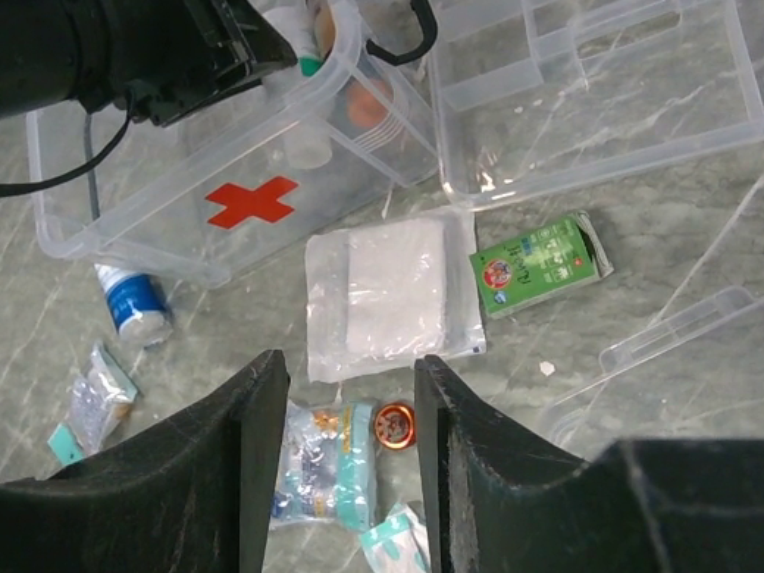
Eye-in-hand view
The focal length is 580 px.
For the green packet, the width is 1.3 in.
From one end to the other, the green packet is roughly 2.5 in.
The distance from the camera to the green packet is 11.2 in.
